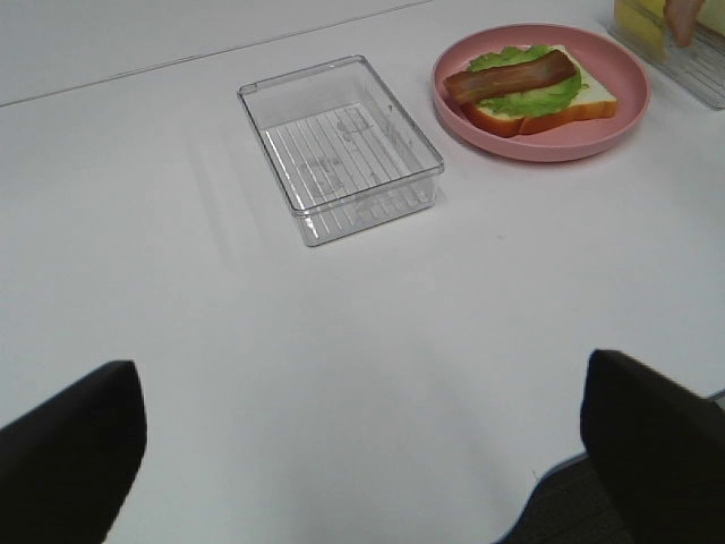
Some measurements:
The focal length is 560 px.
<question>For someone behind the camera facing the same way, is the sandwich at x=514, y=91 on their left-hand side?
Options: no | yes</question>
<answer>no</answer>
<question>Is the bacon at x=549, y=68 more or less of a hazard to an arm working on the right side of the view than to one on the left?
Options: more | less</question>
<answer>more</answer>
